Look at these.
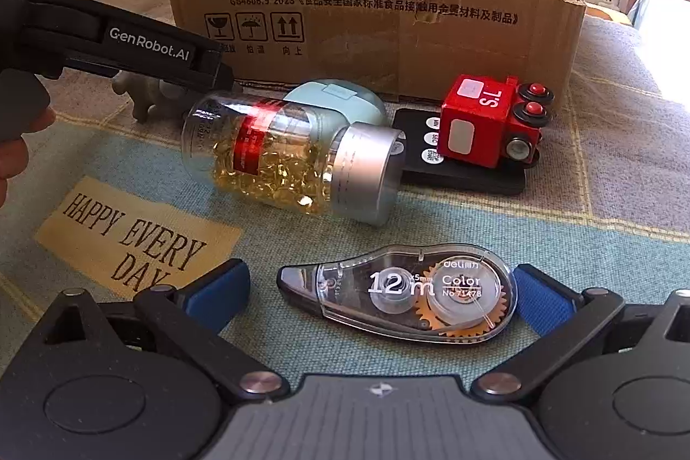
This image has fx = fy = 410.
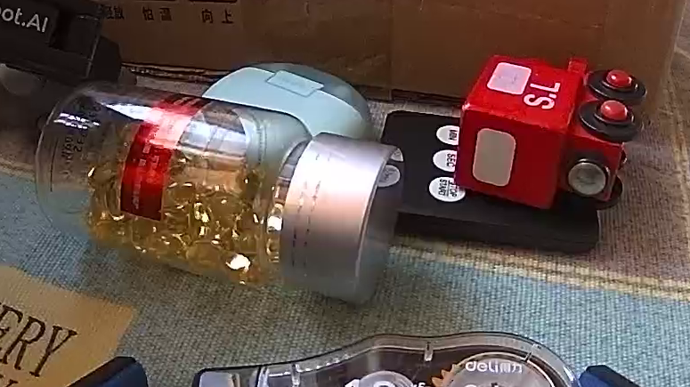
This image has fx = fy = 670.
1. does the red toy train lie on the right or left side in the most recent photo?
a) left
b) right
b) right
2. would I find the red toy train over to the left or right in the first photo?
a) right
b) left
a) right
